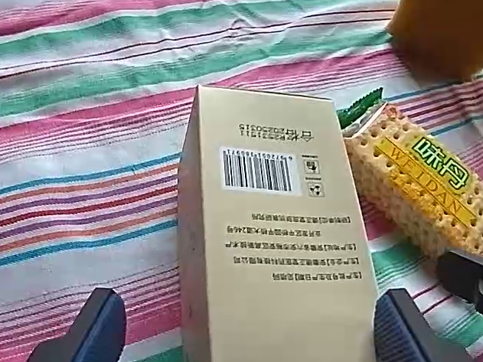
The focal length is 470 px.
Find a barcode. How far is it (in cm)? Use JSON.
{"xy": [260, 171], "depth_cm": 14.2}
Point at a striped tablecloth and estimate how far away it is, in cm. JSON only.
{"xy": [14, 95], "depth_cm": 20.5}
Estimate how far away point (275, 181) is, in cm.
14.2
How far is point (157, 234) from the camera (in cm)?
18.0
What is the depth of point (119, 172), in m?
0.194
